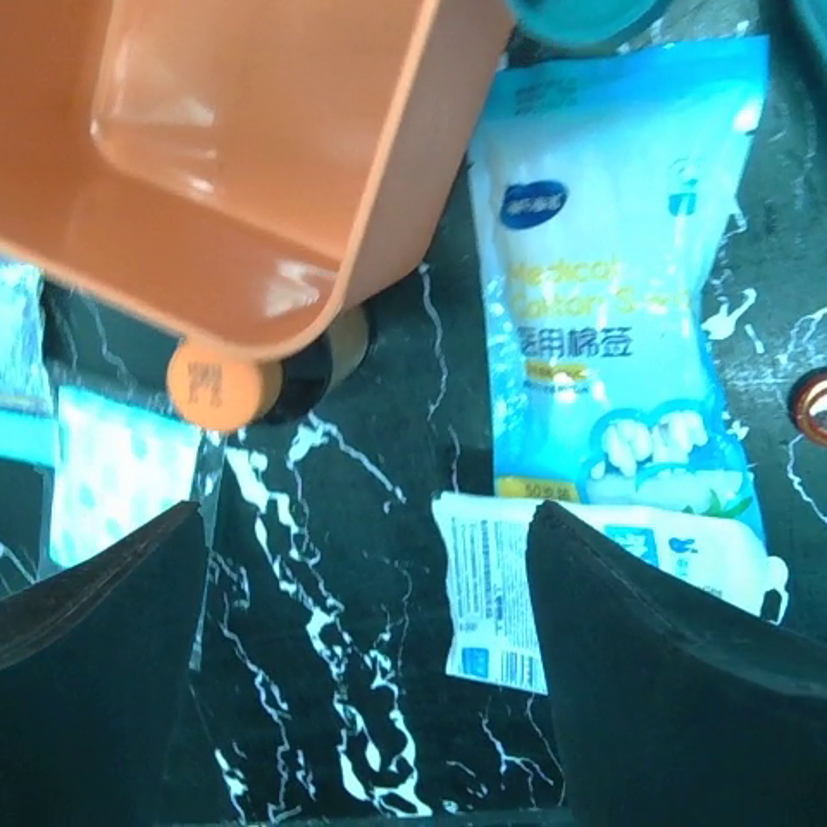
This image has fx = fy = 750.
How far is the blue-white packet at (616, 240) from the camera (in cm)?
24.9
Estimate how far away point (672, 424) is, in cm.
24.8
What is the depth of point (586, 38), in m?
0.236
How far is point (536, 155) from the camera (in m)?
0.245
